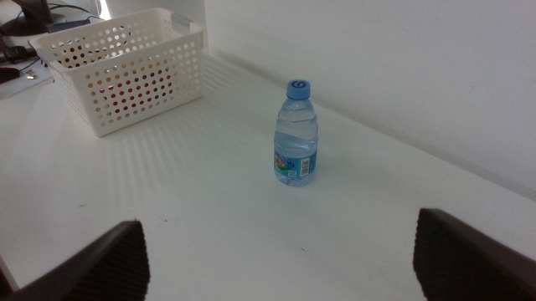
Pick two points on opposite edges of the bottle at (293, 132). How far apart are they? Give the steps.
True size ≈ 6.1 cm
Endpoints: (275, 132), (317, 134)
Size in the image = sqrt((317 - 275)^2 + (134 - 132)^2) = 42 px
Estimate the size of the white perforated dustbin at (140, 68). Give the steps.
True size ≈ 26.2 cm
Endpoints: (61, 88), (201, 54)
Size in the image = sqrt((201 - 61)^2 + (88 - 54)^2) = 144 px
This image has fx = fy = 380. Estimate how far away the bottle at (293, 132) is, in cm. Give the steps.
Depth = focal length * true size / size in the image = 380 * 6.1 / 42 = 55.2 cm
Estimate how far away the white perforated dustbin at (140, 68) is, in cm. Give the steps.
Depth = focal length * true size / size in the image = 380 * 26.2 / 144 = 69.1 cm
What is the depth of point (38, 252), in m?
0.51
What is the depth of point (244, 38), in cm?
94.0
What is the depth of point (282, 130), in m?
0.53
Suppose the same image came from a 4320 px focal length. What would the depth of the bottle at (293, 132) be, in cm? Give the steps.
Depth = focal length * true size / size in the image = 4320 * 6.1 / 42 = 627.4 cm
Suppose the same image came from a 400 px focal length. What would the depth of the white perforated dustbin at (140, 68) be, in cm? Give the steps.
Depth = focal length * true size / size in the image = 400 * 26.2 / 144 = 72.8 cm
